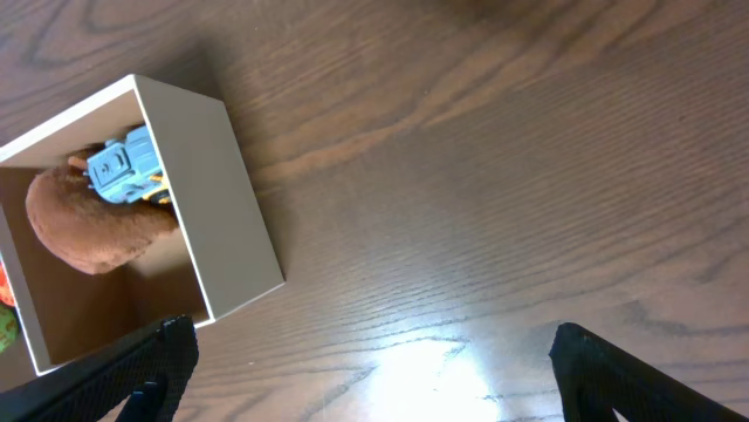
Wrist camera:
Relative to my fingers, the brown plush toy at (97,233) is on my left.
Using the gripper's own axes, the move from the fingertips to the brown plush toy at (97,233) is 23.7 cm to the left, 8.2 cm down and 21.2 cm forward.
